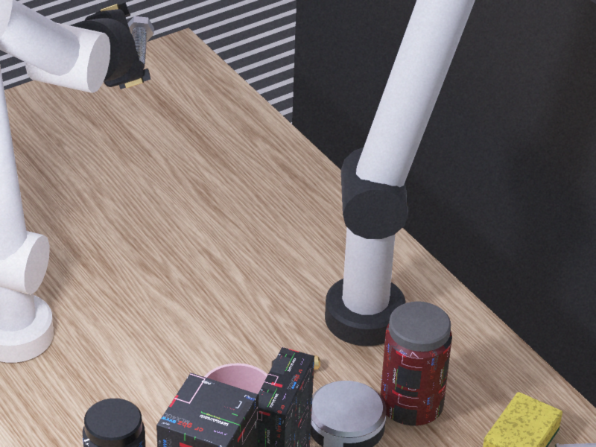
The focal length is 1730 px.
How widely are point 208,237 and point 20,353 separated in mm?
306

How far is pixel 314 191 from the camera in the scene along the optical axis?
221.9 centimetres

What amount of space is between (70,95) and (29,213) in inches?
9.91

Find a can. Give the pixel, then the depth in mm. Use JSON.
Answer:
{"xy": [347, 415], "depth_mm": 1873}

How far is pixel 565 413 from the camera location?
6.345 feet

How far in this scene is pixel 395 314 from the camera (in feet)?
6.094

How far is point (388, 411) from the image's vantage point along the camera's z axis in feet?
6.260

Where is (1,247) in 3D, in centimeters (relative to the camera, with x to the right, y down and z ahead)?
(-32.0, 2.6, 186.9)

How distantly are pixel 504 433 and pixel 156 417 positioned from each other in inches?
15.06

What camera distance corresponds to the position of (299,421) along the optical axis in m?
1.750

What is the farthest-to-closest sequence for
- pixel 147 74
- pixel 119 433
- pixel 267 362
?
1. pixel 147 74
2. pixel 267 362
3. pixel 119 433

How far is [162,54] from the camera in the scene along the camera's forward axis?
244.1 centimetres

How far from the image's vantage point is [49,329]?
197.3cm

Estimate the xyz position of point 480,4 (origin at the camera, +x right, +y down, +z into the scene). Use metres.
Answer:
(0.233, -0.278, 2.202)

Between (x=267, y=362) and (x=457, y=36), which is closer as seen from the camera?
(x=457, y=36)

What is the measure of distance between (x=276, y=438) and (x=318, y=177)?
1.965ft

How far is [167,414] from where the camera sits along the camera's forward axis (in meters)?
1.630

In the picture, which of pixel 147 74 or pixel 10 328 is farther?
pixel 147 74
